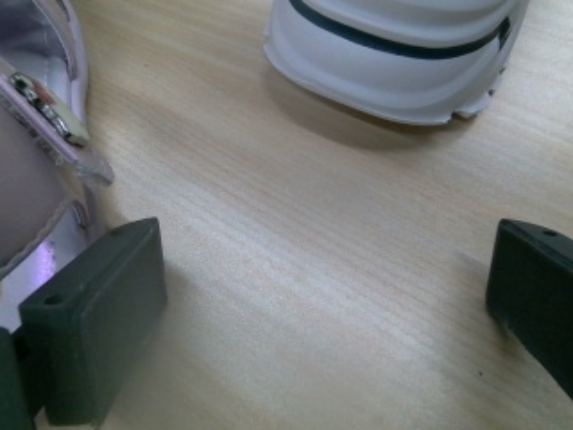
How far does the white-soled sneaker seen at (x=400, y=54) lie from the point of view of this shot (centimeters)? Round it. It's about 10 centimeters away.
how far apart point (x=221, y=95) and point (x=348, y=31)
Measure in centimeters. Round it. 5 centimeters or so.
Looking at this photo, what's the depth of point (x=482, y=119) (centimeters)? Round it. Around 13 centimeters.
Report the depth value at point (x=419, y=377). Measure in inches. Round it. Roughly 4 inches.
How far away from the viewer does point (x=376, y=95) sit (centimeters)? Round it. The depth is 11 centimeters.
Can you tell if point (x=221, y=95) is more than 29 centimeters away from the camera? No
